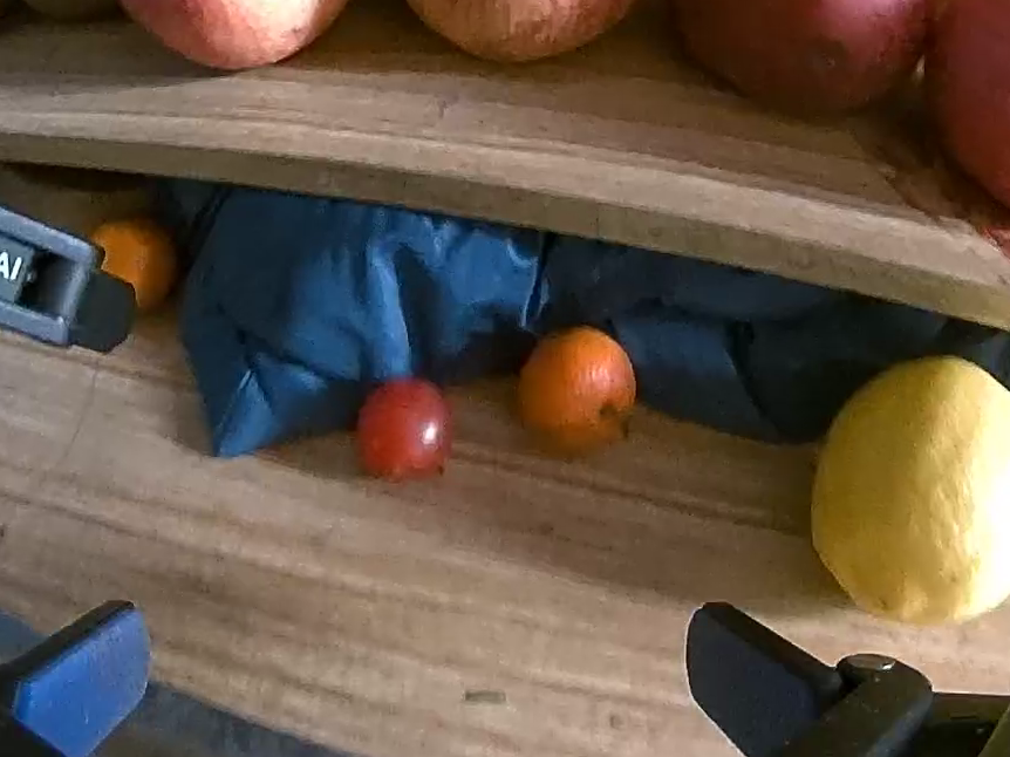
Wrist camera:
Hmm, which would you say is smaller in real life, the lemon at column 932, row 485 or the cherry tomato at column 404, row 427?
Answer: cherry tomato
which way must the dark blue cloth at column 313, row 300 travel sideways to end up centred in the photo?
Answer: right
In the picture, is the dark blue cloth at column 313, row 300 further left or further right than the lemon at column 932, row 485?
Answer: left
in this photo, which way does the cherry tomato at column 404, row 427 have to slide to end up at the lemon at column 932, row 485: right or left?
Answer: right
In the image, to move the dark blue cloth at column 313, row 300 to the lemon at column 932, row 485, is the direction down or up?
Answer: down
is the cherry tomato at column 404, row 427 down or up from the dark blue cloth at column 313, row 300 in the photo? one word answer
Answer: down
